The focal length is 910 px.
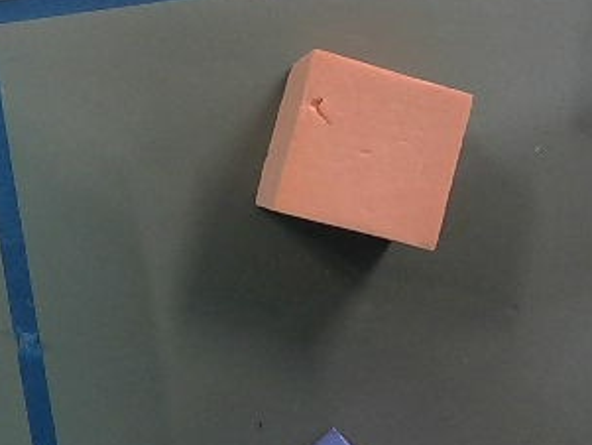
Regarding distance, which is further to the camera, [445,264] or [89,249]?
[445,264]

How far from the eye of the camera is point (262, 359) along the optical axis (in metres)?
0.392

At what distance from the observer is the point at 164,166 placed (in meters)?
0.380

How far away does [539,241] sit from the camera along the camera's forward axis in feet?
1.346

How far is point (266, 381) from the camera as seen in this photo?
1.288 ft

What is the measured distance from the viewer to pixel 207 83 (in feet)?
1.248

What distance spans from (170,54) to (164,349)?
12.3 cm

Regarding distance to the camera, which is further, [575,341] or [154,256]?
[575,341]

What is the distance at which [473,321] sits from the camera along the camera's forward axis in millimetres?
407

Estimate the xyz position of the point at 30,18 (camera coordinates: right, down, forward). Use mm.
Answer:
(-109, -84, 366)

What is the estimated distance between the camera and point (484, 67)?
0.401 m

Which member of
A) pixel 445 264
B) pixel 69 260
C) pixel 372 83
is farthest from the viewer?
pixel 445 264

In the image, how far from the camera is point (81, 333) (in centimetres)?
37.8

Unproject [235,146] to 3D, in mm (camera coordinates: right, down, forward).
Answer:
(-26, -32, 384)

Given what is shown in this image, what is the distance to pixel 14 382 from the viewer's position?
1.229 ft

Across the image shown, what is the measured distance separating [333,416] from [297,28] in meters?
0.166

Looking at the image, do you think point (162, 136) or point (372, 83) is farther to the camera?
point (162, 136)

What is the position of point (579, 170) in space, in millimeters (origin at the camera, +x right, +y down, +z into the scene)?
(125, -23, 411)

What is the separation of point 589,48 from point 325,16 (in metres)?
0.120

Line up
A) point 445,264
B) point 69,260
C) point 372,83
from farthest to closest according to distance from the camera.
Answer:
1. point 445,264
2. point 69,260
3. point 372,83

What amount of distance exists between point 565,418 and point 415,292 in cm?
8.8

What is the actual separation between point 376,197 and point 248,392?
0.109 metres

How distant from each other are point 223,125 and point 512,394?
17.3cm
